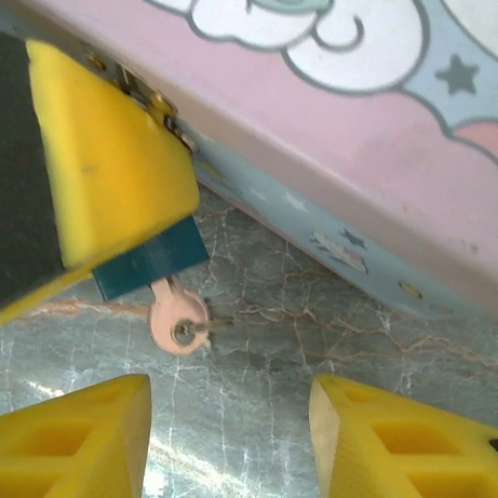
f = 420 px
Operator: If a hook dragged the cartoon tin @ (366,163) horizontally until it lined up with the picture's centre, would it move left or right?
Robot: left
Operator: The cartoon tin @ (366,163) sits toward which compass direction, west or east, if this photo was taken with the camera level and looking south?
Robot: west
